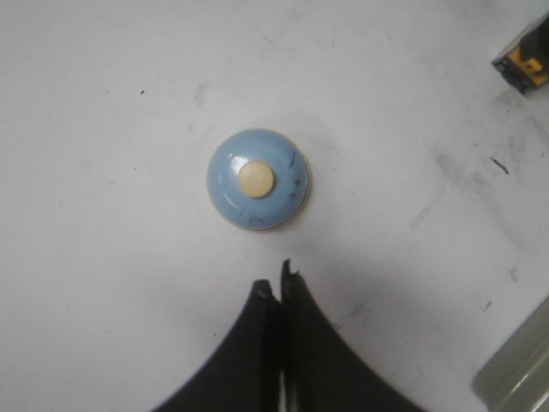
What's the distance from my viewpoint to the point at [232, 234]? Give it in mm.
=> 266
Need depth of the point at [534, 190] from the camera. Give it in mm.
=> 263
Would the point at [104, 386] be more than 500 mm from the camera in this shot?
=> Nope.
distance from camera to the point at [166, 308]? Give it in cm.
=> 26.6
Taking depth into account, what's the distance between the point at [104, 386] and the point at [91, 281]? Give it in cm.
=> 6.6
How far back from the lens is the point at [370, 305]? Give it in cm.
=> 26.4
